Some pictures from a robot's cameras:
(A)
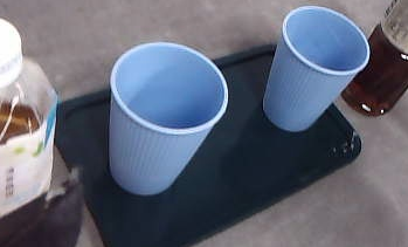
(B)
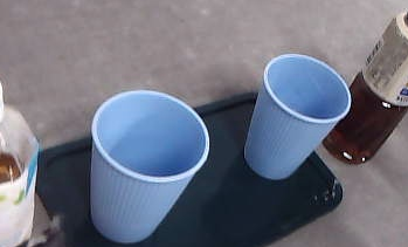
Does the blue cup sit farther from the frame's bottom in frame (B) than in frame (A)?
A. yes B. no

B.

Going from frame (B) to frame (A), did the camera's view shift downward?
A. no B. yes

B.

